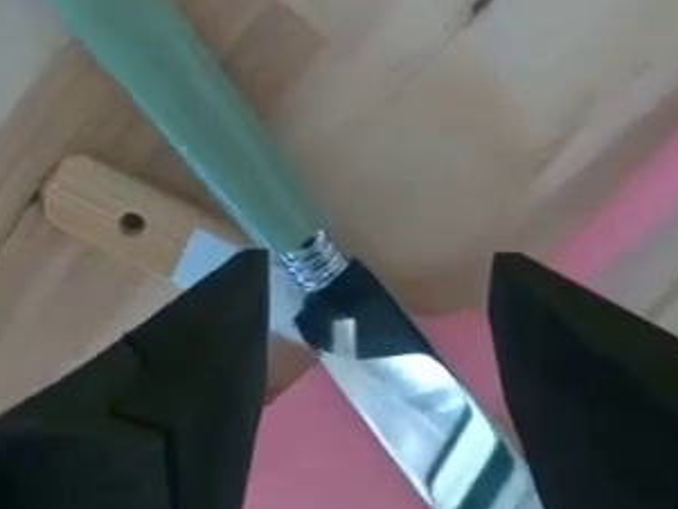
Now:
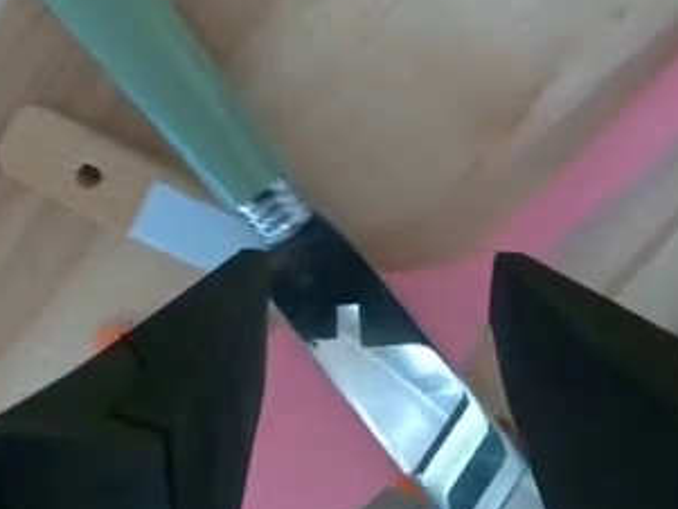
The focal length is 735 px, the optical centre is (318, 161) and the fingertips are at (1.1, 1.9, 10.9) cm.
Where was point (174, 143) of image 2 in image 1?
[215, 190]
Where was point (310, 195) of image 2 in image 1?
[347, 242]
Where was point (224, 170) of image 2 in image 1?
[262, 217]
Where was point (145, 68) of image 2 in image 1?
[190, 121]
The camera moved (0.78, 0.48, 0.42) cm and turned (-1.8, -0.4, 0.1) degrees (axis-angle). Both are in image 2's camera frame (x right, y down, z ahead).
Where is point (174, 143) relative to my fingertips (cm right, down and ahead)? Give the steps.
Match in image 1: (215, 190)
Lens distortion: small
With the camera's turn undone = (215, 190) rotated by (1.8, 0.4, -0.1) degrees = (220, 167)
Parallax in x = 220 − 174 = 46 px
Pixels from centre = 220 − 318 = -98 px
Depth = (focal length × move right − pixels from centre × move ahead) / parallax = (735 × 0.78 − (-98) × 0.42) / 46 = (573.3 − (-41.16)) / 46 = 614.46 / 46 = 13.4 cm
Right of the camera = (x − centre x) × depth / focal length = (174 − 318) × 13.4 / 735 = -2.6 cm
Down from the camera = (y − centre y) × depth / focal length = (143 − 161) × 13.4 / 735 = -0.3 cm
From the fingertips = (right, down, depth) − fingertips = (-2.6, -0.3, 13.4) − (1.1, 1.9, 10.9) = (-3.7, -2.2, 2.5) cm
Between the fingers? no
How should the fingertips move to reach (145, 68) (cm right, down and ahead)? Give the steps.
Match in image 1: (190, 121)
Lens distortion: small
With the camera's turn undone = (190, 121) rotated by (1.8, 0.4, -0.1) degrees = (195, 98)
Parallax in x = 195 − 145 = 50 px
Pixels from centre = 195 − 318 = -123 px
Depth = (focal length × move right − pixels from centre × move ahead) / parallax = (735 × 0.78 − (-123) × 0.42) / 50 = (573.3 − (-51.66)) / 50 = 624.96 / 50 = 12.5 cm
Right of the camera = (x − centre x) × depth / focal length = (145 − 318) × 12.5 / 735 = -2.9 cm
Down from the camera = (y − centre y) × depth / focal length = (68 − 161) × 12.5 / 735 = -1.6 cm
From the fingertips = (right, down, depth) − fingertips = (-2.9, -1.6, 12.5) − (1.1, 1.9, 10.9) = (-4.0, -3.5, 1.6) cm
Between the fingers? no
